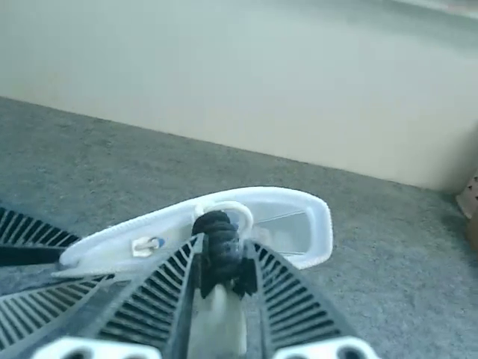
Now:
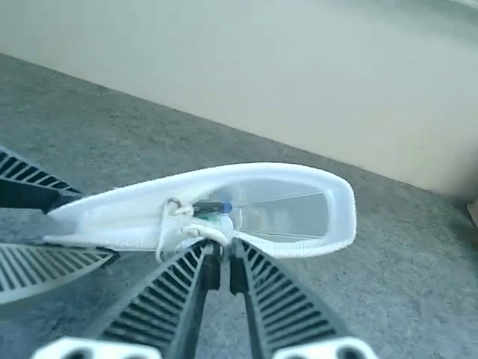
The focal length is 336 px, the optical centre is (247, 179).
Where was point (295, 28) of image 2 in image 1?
[271, 48]
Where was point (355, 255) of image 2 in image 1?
[348, 257]
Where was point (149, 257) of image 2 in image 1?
hidden
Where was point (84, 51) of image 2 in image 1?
[75, 88]
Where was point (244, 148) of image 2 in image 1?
[236, 164]
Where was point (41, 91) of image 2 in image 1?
[38, 130]
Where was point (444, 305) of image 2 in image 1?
[438, 296]
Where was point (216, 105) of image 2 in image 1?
[206, 125]
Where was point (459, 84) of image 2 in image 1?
[434, 83]
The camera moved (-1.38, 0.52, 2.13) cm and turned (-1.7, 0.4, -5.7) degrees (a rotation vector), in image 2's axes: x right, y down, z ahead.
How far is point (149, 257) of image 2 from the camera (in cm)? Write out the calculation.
Match in image 1: hidden, so can't triangulate
Depth ≈ 30.4 cm
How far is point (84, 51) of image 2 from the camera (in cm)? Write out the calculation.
Match in image 1: (75, 88)
Lens distortion: small
Corrected for the turn = (75, 88) rotated by (1.7, -0.4, 5.7) degrees = (81, 60)
Shift in y = 60 - 51 = 9 px, too small to triangulate
Depth ≈ 49.0 cm
